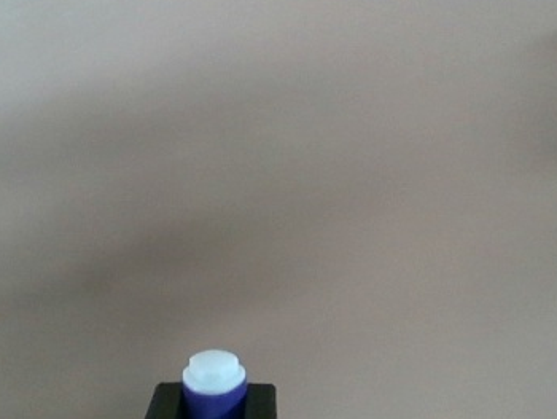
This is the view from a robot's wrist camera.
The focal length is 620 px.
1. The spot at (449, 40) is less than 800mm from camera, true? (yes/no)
yes
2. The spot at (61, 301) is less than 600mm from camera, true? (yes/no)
yes
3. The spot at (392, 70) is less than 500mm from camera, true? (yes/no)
yes
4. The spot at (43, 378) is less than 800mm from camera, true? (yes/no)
yes
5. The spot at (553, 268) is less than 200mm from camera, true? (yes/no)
no
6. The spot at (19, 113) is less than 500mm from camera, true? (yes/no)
yes
